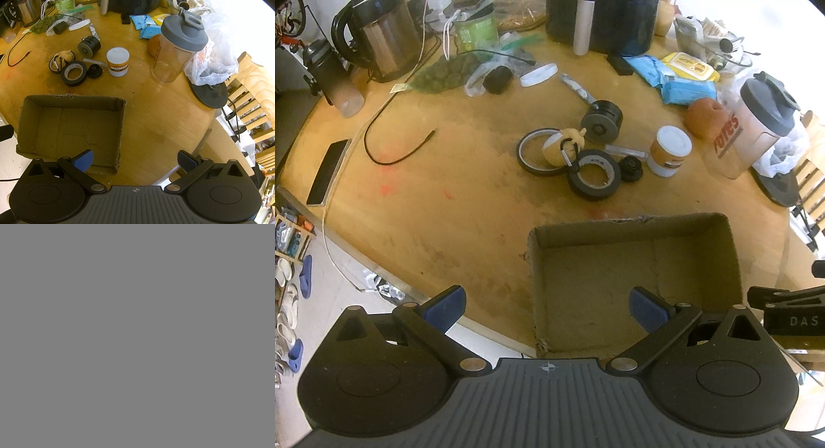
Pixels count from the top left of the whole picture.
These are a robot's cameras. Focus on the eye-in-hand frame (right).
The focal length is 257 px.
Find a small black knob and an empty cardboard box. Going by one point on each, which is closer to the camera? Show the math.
Small black knob: at (631, 168), depth ≈ 33.9 cm
Empty cardboard box: at (732, 248), depth ≈ 23.7 cm
Comparison: 23.7 < 33.9
Answer: empty cardboard box
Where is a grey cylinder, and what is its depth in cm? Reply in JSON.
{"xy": [601, 120], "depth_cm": 33.6}
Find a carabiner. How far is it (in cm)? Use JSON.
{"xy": [561, 147], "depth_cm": 30.1}
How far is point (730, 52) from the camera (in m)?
0.300
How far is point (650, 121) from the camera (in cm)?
39.9
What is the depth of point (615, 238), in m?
0.300
